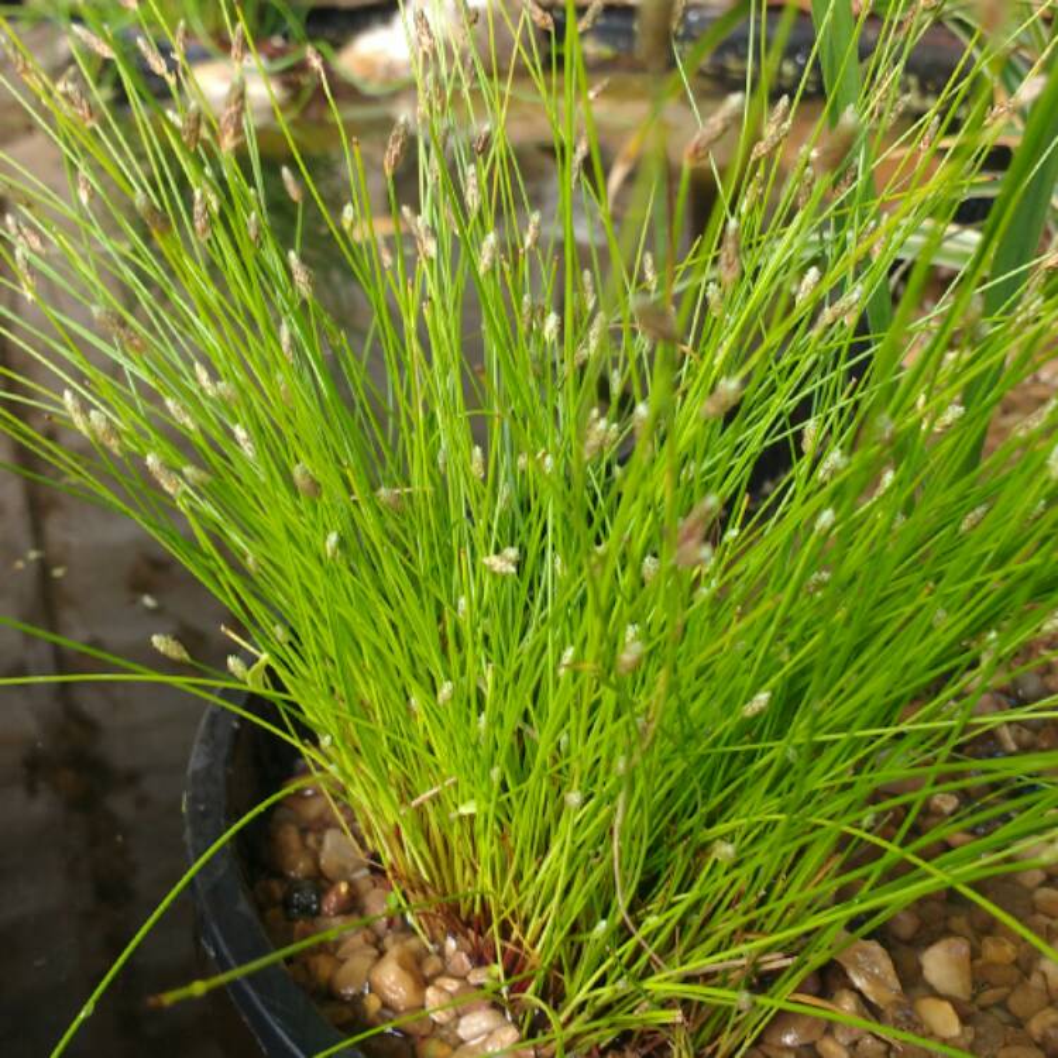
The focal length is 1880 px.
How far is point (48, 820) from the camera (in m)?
0.551
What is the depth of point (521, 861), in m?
0.415
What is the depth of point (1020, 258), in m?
0.500
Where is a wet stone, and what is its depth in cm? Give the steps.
Pixel: (872, 972)
Opposite edges: (851, 944), (895, 1003)
Size in the image = sqrt((895 - 851)^2 + (1003 - 944)^2) = 74 px
Real size ≈ 1.7 cm
Distance = focal length * real size / size in the image = 1880 * 1.7 / 74 = 43.2 cm
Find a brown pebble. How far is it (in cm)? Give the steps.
Pixel: (398, 981)
Opposite edges: (387, 952), (409, 1009)
Size in the image = sqrt((409 - 387)^2 + (1009 - 952)^2) = 61 px
Real size ≈ 1.4 cm
Distance = focal length * real size / size in the image = 1880 * 1.4 / 61 = 43.1 cm
